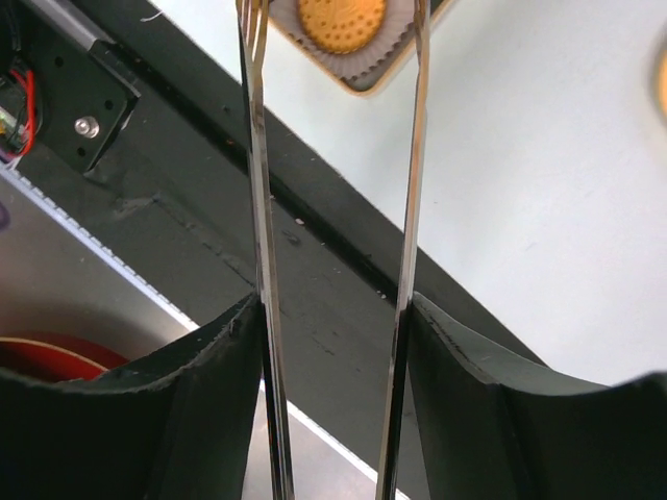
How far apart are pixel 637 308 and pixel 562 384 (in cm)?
25.6

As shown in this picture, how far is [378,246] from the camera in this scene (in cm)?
28.1

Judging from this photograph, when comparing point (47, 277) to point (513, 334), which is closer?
point (513, 334)

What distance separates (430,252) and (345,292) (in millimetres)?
66

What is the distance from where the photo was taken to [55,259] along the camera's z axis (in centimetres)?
31.8

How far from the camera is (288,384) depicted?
1.051ft

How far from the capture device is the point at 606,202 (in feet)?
0.812

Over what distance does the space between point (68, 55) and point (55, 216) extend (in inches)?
4.57

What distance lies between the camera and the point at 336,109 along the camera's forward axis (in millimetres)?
254

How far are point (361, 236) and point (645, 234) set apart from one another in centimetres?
17.8

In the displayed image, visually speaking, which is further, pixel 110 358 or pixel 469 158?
pixel 110 358

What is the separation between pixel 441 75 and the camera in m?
0.239

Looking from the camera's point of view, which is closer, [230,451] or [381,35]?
[230,451]

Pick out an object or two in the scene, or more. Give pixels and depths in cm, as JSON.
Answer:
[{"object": "black rail", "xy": [334, 251], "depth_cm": 28.3}]

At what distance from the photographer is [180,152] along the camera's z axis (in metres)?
0.275

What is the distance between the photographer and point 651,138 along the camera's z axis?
233 mm

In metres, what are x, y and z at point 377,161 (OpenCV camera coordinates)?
(0.025, -0.058, 0.261)

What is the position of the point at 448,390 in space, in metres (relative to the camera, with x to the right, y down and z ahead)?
(0.025, 0.031, 0.091)
